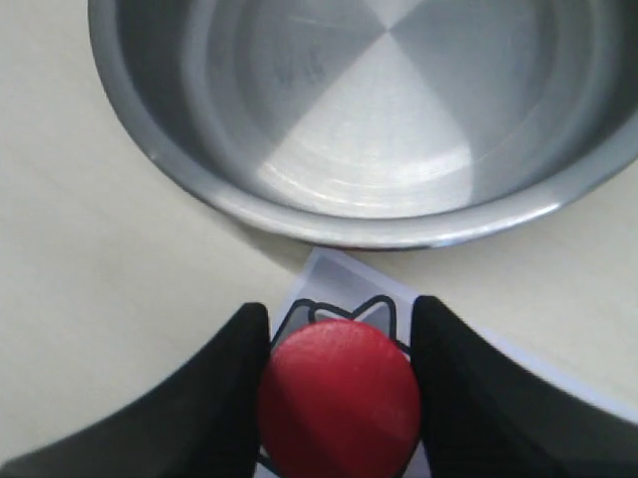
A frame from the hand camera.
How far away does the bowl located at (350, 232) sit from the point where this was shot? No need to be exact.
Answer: 0.12 m
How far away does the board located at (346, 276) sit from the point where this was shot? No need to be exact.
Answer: 0.16 m
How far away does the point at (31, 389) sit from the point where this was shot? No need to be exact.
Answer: 0.17 m
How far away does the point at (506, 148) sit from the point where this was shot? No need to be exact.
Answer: 0.16 m
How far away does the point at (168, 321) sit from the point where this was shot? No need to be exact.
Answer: 0.17 m
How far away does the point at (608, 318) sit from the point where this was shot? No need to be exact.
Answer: 0.15 m
